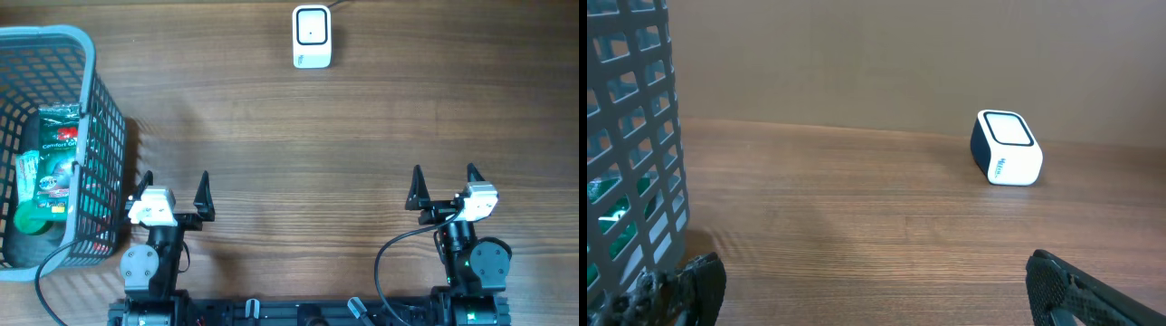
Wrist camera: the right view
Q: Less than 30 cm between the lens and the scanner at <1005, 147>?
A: No.
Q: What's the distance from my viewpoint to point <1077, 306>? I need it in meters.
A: Approx. 0.070 m.
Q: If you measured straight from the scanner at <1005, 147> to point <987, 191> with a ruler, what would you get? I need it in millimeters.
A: Approx. 74 mm.
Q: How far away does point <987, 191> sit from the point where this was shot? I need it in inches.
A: Approx. 18.3 in.
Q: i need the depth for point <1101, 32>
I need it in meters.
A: Approx. 0.550 m.
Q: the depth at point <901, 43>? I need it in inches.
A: Approx. 21.5 in.
